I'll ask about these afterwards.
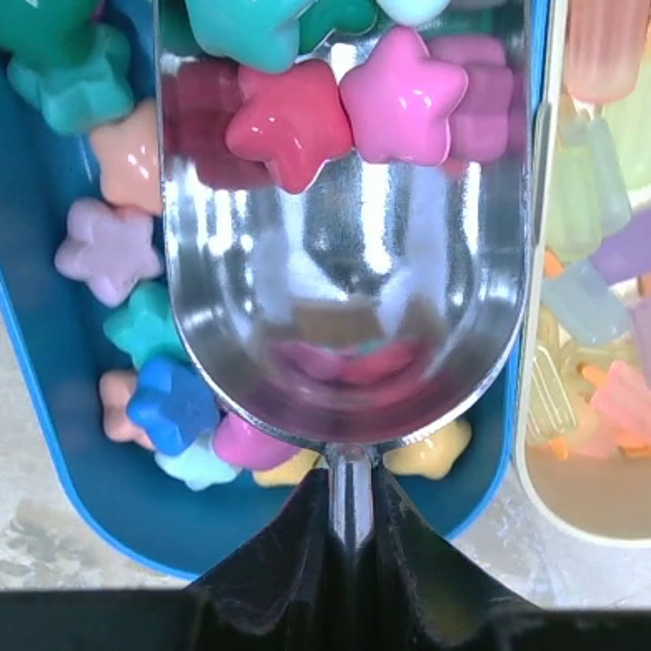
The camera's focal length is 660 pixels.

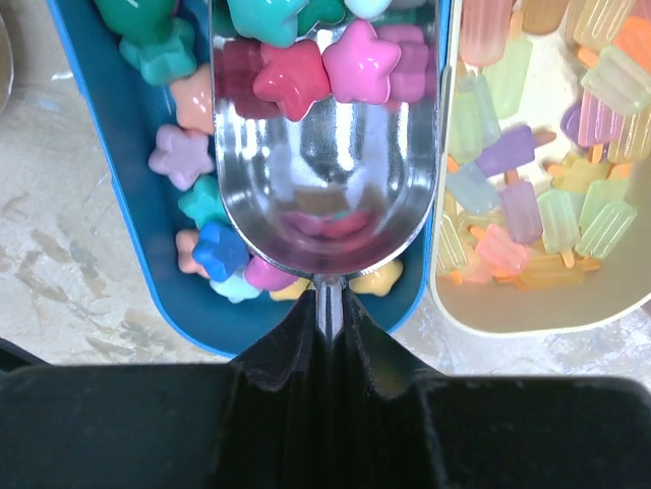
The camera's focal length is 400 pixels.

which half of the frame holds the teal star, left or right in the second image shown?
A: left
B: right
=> A
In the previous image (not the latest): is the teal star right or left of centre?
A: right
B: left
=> B
